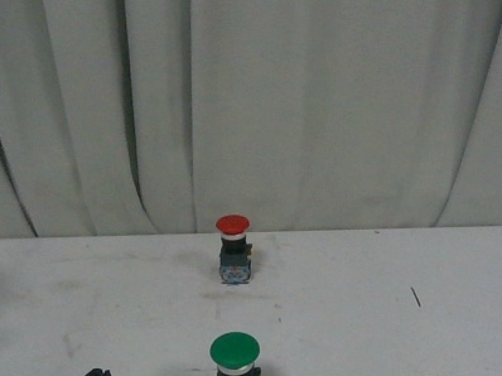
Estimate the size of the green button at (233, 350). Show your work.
True size: about 3.6 cm
Endpoints: (211, 350), (259, 350)
Size in pixels = 259 - 211 = 48 px
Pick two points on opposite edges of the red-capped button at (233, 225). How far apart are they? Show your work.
True size: about 3.7 cm
Endpoints: (216, 225), (249, 225)
Size in pixels = 249 - 216 = 33 px
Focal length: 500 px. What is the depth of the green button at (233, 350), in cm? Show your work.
Depth = focal length * true size / size in pixels = 500 * 3.6 / 48 = 37.5 cm
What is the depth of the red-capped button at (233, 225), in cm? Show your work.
Depth = focal length * true size / size in pixels = 500 * 3.7 / 33 = 56.1 cm
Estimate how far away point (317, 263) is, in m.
0.632
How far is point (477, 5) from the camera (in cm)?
52.3
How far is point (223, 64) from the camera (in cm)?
55.8
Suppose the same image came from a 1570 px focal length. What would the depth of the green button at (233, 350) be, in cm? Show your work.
Depth = focal length * true size / size in pixels = 1570 * 3.6 / 48 = 117.8 cm
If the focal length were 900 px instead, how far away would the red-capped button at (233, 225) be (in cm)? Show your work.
Depth = focal length * true size / size in pixels = 900 * 3.7 / 33 = 100.9 cm
